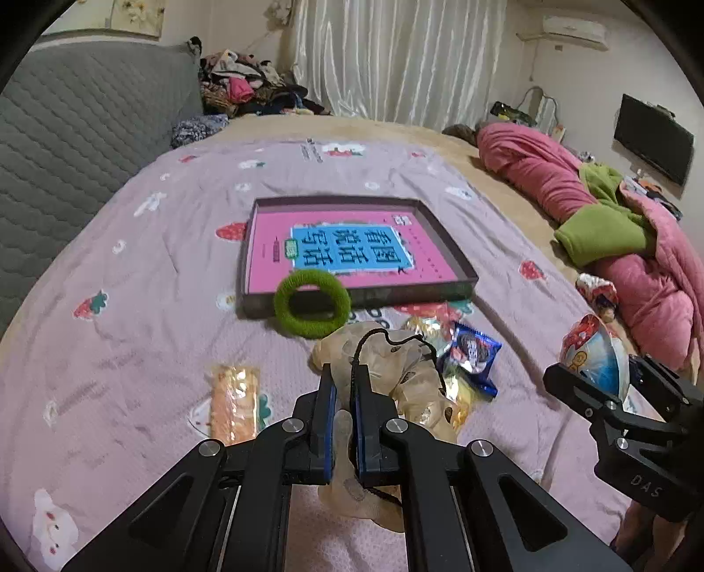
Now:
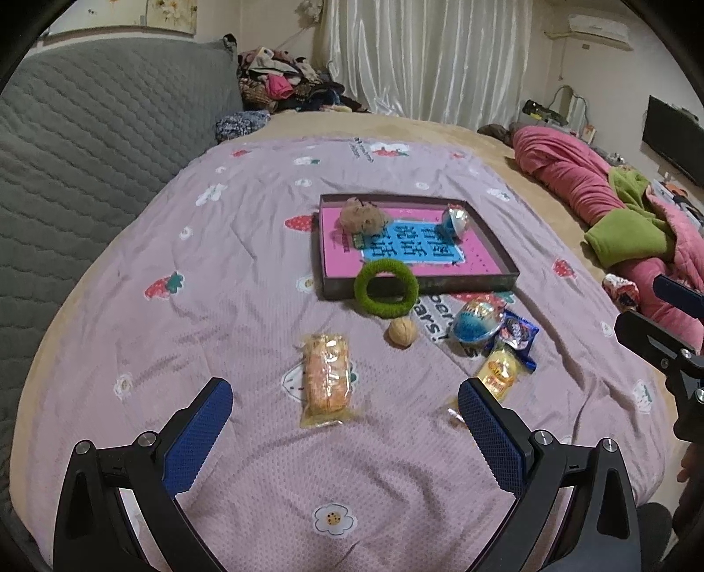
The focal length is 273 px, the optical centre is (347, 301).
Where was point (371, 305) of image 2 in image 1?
[293, 324]
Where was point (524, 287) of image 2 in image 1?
[485, 294]
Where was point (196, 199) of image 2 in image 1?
[135, 210]
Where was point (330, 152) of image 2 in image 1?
[278, 154]
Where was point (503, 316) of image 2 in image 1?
[454, 332]
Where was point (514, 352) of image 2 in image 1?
[468, 377]
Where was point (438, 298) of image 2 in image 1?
[378, 312]
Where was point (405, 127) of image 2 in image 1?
[365, 128]
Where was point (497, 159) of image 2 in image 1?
[461, 158]
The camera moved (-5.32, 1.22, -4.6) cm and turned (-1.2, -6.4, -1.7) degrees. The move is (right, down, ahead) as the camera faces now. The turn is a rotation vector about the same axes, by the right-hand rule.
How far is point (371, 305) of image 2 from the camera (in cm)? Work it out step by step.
Match in image 1: (293, 324)
Lens distortion: small
With the camera's turn undone = (293, 324) rotated by (1.2, 6.4, 1.7) degrees = (324, 317)
Disparity in x = 324 - 371 = -47 px
Pixels from centre = 324 - 347 = -23 px
Depth = (focal length * move right - pixels from centre * move ahead) / disparity = (273 * (-5.32) - (-23) * (-4.6)) / (-47) = (-1452.36 - 105.8) / (-47) = -1558.16 / (-47) = 33.2 cm
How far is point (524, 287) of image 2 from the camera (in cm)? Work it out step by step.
Match in image 1: (485, 294)
Lens distortion: too large to triangulate
Depth by eye ~ 37.1 cm
